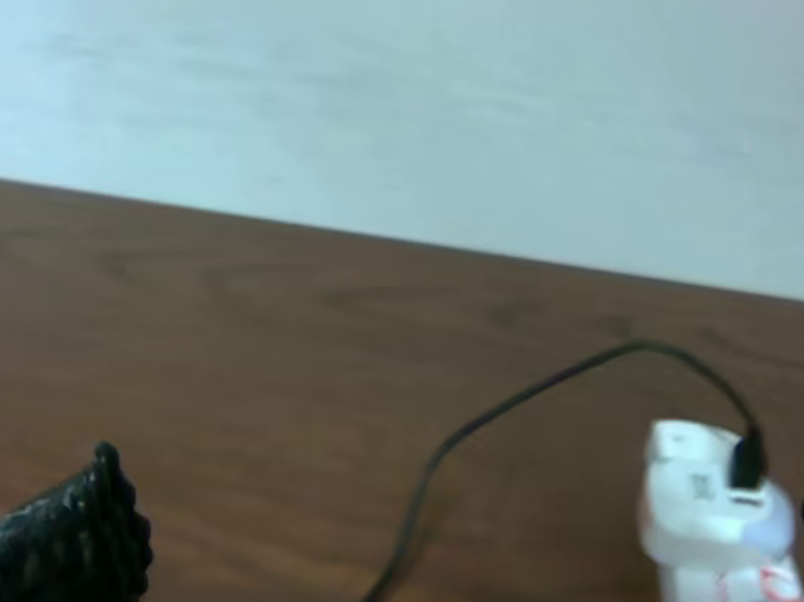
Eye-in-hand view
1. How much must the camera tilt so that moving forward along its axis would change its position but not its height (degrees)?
36
